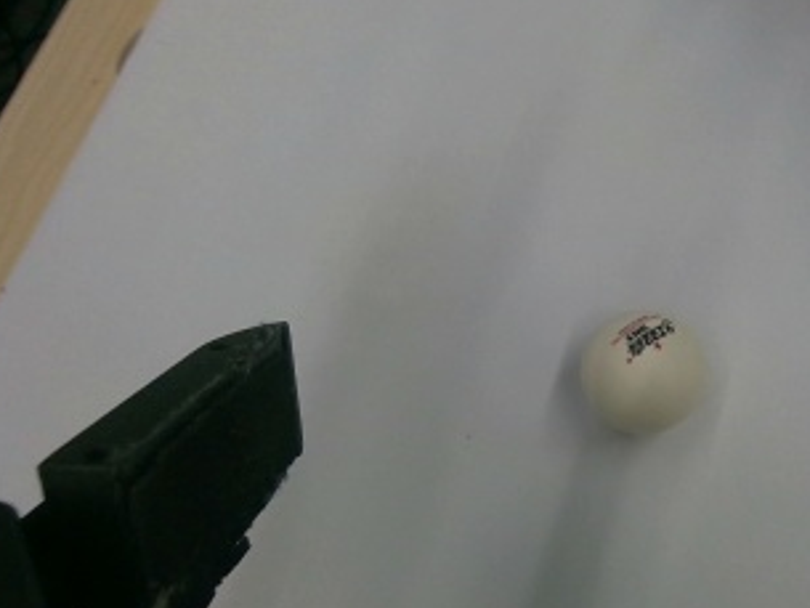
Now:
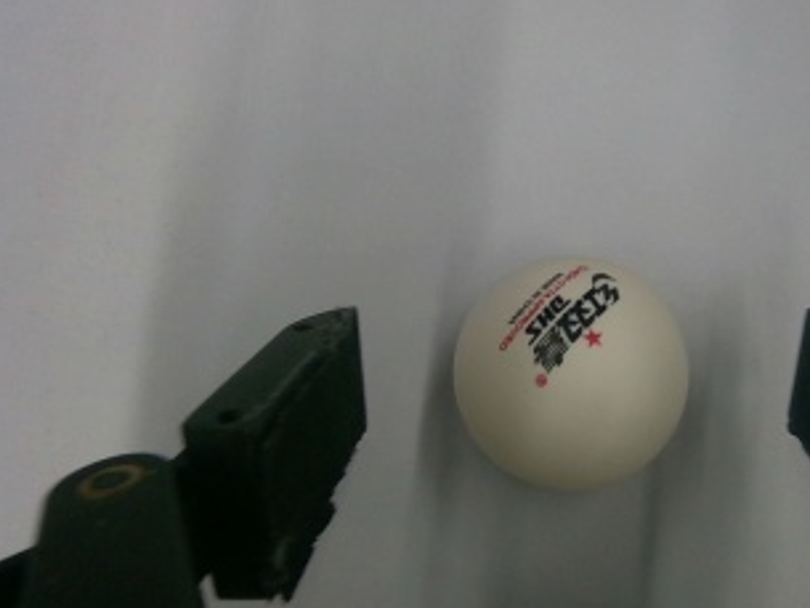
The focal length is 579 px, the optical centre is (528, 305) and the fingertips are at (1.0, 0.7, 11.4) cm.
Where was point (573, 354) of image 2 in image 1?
[646, 351]
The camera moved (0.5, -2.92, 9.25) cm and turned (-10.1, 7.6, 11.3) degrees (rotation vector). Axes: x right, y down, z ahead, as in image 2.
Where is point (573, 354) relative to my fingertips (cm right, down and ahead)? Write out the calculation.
In image 1: (646, 351)
Lens distortion: small
Without the rotation = (646, 351) rotated by (10.1, -7.6, -11.3) degrees = (565, 233)
Disparity in y = 233 - 354 = -121 px
Pixels from centre = 233 - 305 = -72 px
Depth = (focal length * move down - pixels from centre * move ahead) / disparity = (579 * (-2.92) - (-72) * 9.25) / (-121) = (-1690.68 - (-666)) / (-121) = -1024.68 / (-121) = 8.5 cm
Right of the camera = (x - centre x) * depth / focal length = (573 - 528) * 8.5 / 579 = 0.7 cm
Down from the camera = (y - centre y) * depth / focal length = (354 - 305) * 8.5 / 579 = 0.7 cm
From the fingertips = (right, down, depth) - fingertips = (0.7, 0.7, 8.5) - (1.0, 0.7, 11.4) = (-0.3, 0.0, -2.9) cm
Between the fingers? maybe
